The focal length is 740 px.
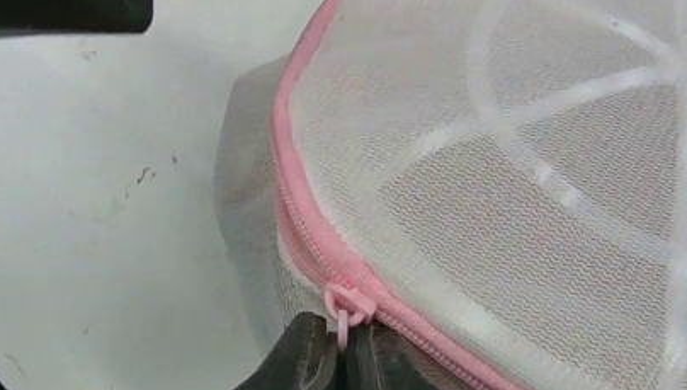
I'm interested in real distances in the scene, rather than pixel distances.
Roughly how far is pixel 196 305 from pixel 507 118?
0.605 ft

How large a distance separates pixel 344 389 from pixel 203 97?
0.241m

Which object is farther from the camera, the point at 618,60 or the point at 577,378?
the point at 618,60

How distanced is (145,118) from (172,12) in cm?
5.8

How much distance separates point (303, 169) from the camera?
0.151 metres

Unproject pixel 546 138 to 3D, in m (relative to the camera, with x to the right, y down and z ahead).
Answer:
(0.042, -0.011, 0.153)

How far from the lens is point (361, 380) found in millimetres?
107

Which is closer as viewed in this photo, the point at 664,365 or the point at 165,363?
the point at 664,365

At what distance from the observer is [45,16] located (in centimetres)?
18.1

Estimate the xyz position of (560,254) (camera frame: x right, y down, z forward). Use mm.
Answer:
(43, 12, 144)

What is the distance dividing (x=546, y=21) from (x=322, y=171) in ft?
0.207

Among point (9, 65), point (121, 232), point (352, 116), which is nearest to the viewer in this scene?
point (352, 116)

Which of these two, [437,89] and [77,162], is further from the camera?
[77,162]

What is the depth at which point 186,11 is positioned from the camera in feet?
1.204

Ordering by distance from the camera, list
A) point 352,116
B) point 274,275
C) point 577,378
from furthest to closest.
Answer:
1. point 274,275
2. point 352,116
3. point 577,378

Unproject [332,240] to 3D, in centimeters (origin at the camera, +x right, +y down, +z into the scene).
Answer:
(-0.2, 0.9, 14.0)

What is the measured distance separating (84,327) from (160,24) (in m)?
0.152

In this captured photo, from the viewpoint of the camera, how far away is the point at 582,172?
15.1 centimetres

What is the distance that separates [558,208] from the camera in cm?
14.8

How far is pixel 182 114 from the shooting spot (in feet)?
1.122

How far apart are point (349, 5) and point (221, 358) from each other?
16.1cm

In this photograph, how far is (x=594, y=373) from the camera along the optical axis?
134 mm

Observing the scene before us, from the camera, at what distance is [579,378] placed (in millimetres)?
133
